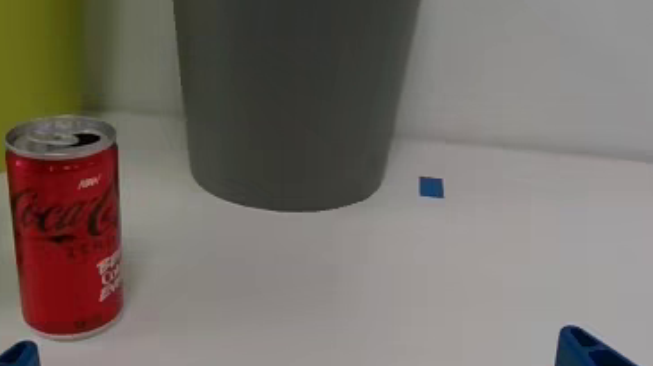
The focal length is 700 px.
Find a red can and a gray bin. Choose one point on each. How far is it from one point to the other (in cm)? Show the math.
Red can: at (65, 191), depth ~ 32.5 cm
Gray bin: at (294, 36), depth ~ 45.6 cm
Gap across the image ~ 14.1 cm
Depth gap = 45.6 - 32.5 = 13.1 cm
Straight-line distance = sqrt(gap across the image**2 + depth gap**2) = sqrt(14.1**2 + 13.1**2) = 19.2 cm
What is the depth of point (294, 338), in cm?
37.6
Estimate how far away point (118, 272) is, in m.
0.367
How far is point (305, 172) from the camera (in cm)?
50.1
